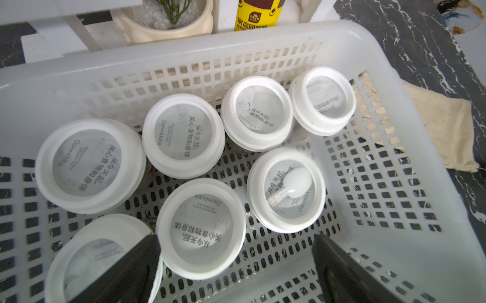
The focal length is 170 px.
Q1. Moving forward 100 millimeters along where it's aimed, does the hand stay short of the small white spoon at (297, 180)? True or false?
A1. false

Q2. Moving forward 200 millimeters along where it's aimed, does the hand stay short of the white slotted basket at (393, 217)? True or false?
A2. false

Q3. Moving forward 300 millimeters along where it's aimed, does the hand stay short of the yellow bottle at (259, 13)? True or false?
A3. false

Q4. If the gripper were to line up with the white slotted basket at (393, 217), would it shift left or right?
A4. That's right.

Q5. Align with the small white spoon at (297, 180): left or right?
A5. Right!

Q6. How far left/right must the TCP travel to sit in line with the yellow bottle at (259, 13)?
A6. About 1.0 inches right.

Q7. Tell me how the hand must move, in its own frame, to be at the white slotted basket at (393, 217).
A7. The gripper should go 6.8 inches right, 2.4 inches down and 2.9 inches forward.

